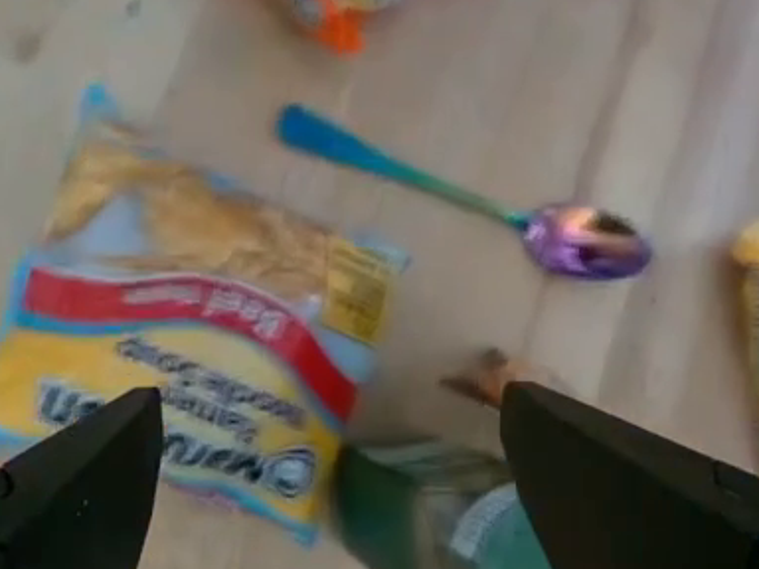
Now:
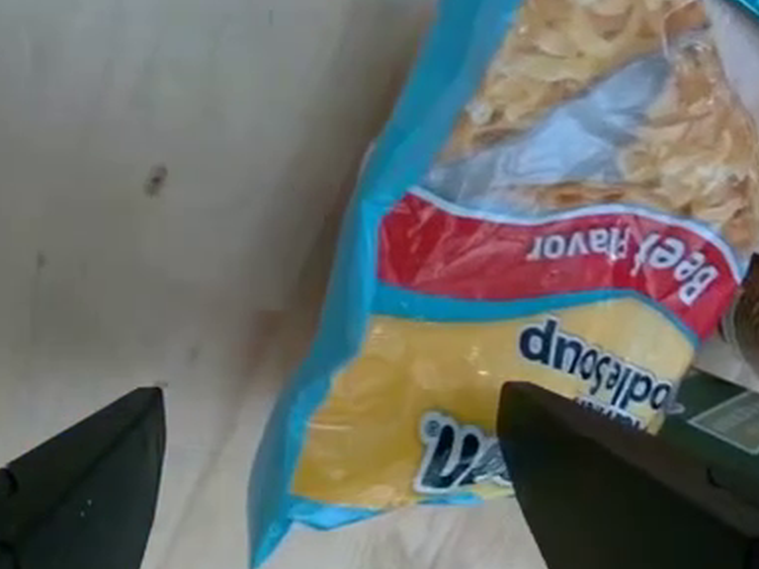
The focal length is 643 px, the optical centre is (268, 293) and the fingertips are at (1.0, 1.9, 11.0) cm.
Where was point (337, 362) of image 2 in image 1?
out of view
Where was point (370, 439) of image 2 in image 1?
[8, 391]
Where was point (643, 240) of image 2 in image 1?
[208, 292]
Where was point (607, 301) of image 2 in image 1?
[186, 328]
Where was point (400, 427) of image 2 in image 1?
[26, 386]
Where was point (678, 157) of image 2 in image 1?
[192, 239]
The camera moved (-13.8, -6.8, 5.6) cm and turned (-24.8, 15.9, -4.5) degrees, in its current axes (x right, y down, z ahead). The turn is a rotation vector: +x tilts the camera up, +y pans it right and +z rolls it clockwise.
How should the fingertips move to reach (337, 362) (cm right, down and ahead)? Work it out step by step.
Same point in image 1: out of view, so can't triangulate
Depth ≈ 10.0 cm
Right of the camera = (x - centre x) · depth / focal length = (337 - 268) · 10.0 / 643 = 1.1 cm
Down from the camera = (y - centre y) · depth / focal length = (362 - 293) · 10.0 / 643 = 1.1 cm
Offset = (right, down, depth) - fingertips = (1.1, 1.1, 10.0) - (1.0, 1.9, 11.0) = (0.1, -0.8, -1.0) cm
Between the fingers? maybe
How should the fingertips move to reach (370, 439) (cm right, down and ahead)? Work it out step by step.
Same point in image 1: (8, 391)
Lens distortion: small
Corrected for the turn = (8, 391) rotated by (24.8, -15.9, 4.5) degrees = (-248, 63)
Parallax in x = -248 - 370 = -618 px
Pixels from centre = -248 - 268 = -516 px
Depth = (focal length · move right - pixels from centre · move ahead) / parallax = (643 · (-13.8) - (-516) · 5.6) / (-618) = (-8873.4 - (-2889.6)) / (-618) = -5983.8 / (-618) = 9.7 cm
Right of the camera = (x - centre x) · depth / focal length = (370 - 268) · 9.7 / 643 = 1.5 cm
Down from the camera = (y - centre y) · depth / focal length = (439 - 293) · 9.7 / 643 = 2.2 cm
Offset = (right, down, depth) - fingertips = (1.5, 2.2, 9.7) - (1.0, 1.9, 11.0) = (0.5, 0.3, -1.3) cm
Between the fingers? yes
